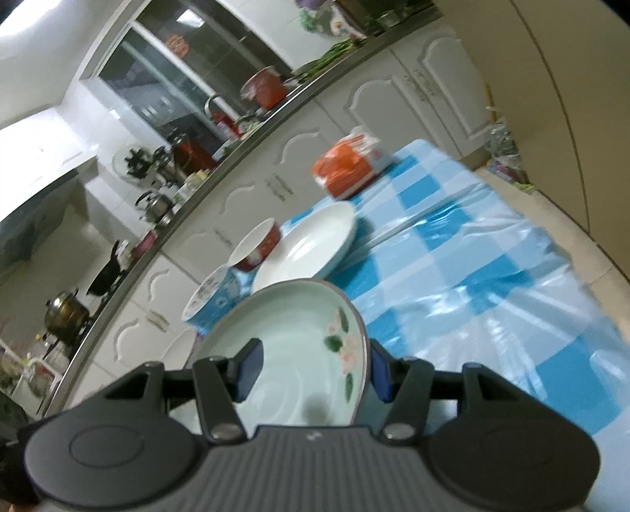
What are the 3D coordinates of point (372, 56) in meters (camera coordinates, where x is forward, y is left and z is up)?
(0.877, -0.218, 0.847)

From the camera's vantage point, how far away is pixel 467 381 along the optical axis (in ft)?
0.240

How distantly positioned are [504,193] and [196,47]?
1839 mm

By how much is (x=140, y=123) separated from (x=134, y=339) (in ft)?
4.657

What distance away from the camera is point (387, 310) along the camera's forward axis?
0.760ft

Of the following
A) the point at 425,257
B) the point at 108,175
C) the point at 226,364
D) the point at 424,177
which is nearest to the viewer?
the point at 226,364

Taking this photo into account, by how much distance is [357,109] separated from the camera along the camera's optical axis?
1013 mm

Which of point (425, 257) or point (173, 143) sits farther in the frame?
point (173, 143)

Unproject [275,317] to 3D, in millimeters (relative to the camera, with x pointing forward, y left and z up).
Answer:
(187, 26, -25)

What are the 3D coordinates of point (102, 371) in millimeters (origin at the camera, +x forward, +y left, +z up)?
(909, 852, -373)

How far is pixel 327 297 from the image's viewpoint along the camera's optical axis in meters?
0.162

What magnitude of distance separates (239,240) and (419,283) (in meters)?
1.264

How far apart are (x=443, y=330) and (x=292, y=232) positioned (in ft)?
0.995

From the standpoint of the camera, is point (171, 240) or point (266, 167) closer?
point (266, 167)

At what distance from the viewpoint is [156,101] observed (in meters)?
1.465

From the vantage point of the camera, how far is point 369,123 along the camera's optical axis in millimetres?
1046

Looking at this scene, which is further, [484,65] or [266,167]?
[266,167]

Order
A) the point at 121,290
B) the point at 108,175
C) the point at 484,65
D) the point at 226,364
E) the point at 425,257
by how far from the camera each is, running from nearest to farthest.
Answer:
the point at 226,364 < the point at 425,257 < the point at 484,65 < the point at 121,290 < the point at 108,175

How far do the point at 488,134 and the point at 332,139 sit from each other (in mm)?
701

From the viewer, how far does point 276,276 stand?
1.337 feet

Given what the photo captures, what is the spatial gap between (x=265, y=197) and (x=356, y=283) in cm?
106.7

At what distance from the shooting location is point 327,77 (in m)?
0.935

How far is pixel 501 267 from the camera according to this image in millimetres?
176
